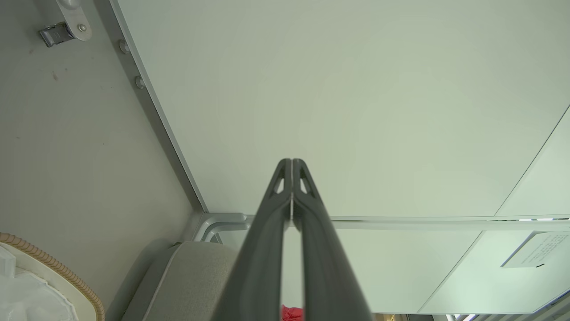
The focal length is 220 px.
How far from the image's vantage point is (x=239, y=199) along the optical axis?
0.832 metres

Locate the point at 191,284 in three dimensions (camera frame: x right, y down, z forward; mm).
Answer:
(-252, 353, 574)

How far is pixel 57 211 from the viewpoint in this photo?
41.7cm

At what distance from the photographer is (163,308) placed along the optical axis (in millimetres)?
529

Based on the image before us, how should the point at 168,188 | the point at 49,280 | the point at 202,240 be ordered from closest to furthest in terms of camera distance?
1. the point at 49,280
2. the point at 168,188
3. the point at 202,240

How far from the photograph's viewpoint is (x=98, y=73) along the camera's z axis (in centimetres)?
51.0

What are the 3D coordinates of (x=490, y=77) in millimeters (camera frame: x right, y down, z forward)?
(489, -180, 494)

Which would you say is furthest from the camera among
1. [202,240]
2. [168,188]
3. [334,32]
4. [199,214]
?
[199,214]

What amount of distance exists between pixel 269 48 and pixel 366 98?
27.5 centimetres

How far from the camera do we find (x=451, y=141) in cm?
60.7

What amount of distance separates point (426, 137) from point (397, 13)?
341 millimetres

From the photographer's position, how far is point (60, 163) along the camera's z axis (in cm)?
42.7

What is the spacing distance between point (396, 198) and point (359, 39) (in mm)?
555

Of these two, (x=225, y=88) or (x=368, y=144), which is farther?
(x=368, y=144)

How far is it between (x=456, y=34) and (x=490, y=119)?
0.262 m

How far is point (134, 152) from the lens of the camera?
24.47 inches

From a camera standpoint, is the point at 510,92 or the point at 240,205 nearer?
the point at 510,92

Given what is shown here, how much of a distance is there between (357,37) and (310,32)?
0.347 feet

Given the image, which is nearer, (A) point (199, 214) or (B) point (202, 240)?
(B) point (202, 240)

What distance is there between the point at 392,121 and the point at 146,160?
73.9cm

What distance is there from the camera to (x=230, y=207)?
2.838 ft

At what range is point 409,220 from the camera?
83.4cm

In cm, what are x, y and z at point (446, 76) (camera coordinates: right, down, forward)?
(38.6, -18.4, 50.5)
